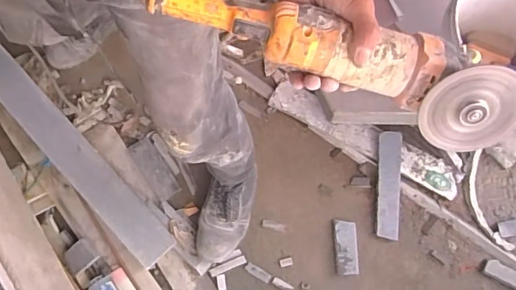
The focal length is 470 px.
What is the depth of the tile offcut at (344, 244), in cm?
117.7
